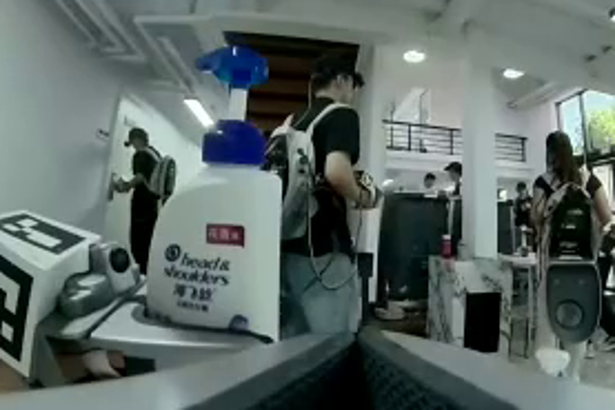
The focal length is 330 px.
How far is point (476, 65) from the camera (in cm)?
294.3
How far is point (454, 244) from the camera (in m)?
2.919
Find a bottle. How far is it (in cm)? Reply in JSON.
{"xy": [216, 233], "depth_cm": 16.4}
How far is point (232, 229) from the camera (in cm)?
16.5
